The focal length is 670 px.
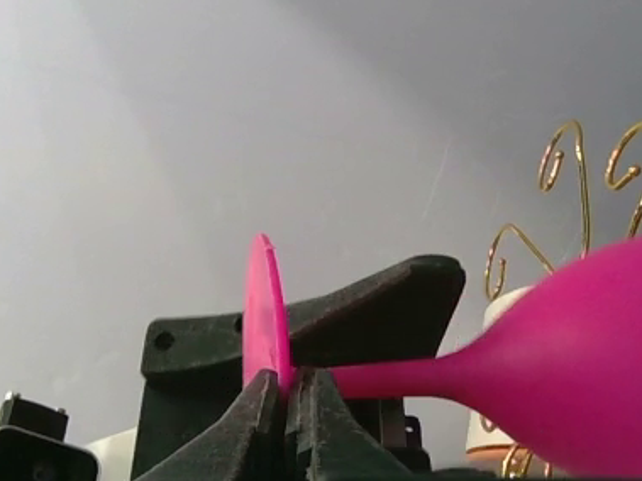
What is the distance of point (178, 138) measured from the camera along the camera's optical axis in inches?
31.24

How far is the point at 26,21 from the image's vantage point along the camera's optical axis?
77.7cm

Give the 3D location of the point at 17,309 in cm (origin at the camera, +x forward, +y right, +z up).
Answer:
(78.6, -36.1, -8.2)

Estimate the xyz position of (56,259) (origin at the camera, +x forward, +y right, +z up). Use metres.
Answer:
(0.788, -0.312, -0.024)

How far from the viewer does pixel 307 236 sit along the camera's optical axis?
2.652ft

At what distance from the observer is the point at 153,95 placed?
2.592 ft

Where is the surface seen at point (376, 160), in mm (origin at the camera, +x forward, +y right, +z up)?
(811, 67, 95)

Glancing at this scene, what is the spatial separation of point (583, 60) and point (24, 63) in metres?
0.657

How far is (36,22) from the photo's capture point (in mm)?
778

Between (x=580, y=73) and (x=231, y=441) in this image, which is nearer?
(x=231, y=441)

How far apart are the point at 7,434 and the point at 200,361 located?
0.069 metres

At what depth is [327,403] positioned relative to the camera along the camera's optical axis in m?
0.112

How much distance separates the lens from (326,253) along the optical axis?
0.810 metres

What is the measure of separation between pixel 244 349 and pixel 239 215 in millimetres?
611

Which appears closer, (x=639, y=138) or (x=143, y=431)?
(x=143, y=431)

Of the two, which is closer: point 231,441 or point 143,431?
point 231,441

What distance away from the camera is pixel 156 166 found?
2.601 feet

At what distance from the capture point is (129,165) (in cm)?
79.1

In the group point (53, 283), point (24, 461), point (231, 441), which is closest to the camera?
point (231, 441)

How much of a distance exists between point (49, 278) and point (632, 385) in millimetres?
738

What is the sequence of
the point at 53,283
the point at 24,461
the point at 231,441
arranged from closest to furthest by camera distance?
the point at 231,441 → the point at 24,461 → the point at 53,283

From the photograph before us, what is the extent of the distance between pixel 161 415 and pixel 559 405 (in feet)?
0.433

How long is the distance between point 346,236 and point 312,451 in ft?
2.372
